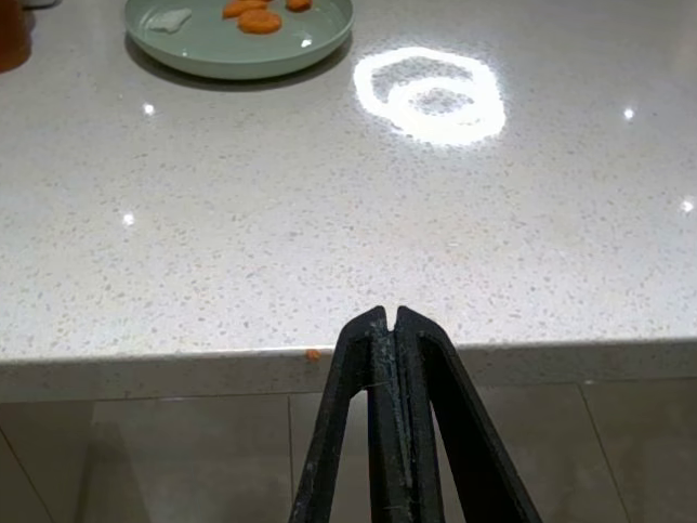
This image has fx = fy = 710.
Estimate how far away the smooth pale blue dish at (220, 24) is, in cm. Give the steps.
Actual span ≈ 18.9 cm
Opposite edges: (126, 24), (351, 24)
Apparent span = 351 - 126 = 225 px
Depth = focal length · actual span / apparent span = 710 · 18.9 / 225 = 59.6 cm
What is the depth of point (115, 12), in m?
0.645
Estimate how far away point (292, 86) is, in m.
0.569
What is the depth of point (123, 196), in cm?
46.9
